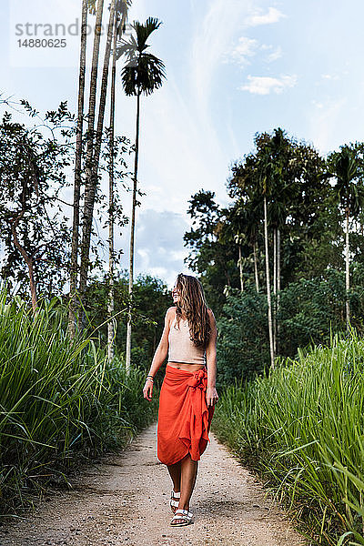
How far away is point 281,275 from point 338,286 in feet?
36.3

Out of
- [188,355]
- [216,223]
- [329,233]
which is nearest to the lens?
[188,355]

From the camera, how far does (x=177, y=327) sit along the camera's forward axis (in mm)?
4102

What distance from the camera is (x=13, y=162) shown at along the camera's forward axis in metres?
7.54

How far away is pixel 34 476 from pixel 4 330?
104 cm

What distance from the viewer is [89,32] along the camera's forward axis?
13.4 m

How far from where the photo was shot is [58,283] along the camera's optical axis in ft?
25.4

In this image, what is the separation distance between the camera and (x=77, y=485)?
14.9ft

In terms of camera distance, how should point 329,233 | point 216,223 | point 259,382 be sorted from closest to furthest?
point 259,382, point 329,233, point 216,223

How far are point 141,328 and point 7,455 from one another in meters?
34.3

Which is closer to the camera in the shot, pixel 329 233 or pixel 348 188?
pixel 348 188

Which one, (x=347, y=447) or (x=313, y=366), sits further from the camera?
(x=313, y=366)

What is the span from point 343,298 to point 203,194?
66.6 ft

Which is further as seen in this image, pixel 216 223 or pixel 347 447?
pixel 216 223

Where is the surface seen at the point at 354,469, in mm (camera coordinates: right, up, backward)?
(866, -985, -2768)

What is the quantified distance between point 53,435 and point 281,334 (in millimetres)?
24308

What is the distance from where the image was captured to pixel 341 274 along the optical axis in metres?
24.0

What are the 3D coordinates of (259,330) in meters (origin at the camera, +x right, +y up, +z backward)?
(3.86, -2.87, -27.34)

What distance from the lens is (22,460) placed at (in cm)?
389

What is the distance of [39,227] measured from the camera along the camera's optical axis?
7.61 meters

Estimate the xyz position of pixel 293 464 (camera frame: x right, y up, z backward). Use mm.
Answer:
(853, -1466, -4219)

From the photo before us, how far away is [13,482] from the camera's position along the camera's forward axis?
3605mm

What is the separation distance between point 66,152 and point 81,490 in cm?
502
